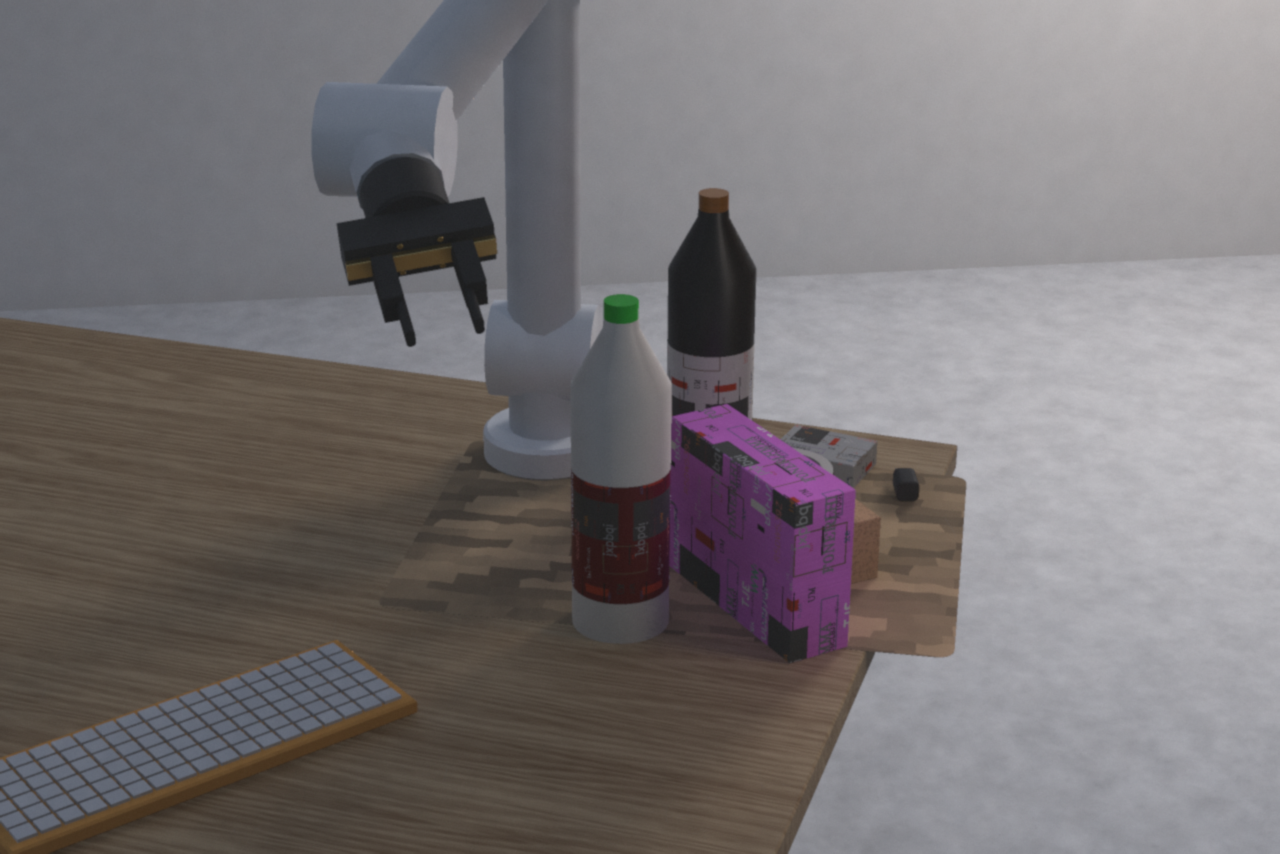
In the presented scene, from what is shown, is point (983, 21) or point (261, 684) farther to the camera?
point (983, 21)

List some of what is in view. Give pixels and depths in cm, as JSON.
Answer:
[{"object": "charger", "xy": [906, 484], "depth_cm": 217.1}, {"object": "bottle", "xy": [711, 313], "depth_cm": 210.3}]

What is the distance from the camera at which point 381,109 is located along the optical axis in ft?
6.087

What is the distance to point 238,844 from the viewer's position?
1.636 meters

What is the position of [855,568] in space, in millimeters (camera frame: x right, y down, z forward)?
(202, 133, 2014)

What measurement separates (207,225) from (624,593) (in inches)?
111.58

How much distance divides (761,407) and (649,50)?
881 millimetres

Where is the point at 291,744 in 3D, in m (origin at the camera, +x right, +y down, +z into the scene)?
(-0.282, 0.257, 1.738)

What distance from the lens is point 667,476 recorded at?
73.98 inches

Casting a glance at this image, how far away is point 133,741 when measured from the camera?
1.735 metres

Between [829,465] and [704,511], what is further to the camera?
[829,465]

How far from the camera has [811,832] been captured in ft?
9.278

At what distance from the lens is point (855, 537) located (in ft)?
6.561

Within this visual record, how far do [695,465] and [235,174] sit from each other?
273.5 centimetres

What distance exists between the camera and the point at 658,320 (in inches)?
177.45

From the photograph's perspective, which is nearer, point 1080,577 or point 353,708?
point 353,708

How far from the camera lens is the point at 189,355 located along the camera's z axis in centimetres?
252.6

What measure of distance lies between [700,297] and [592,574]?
34.2 centimetres
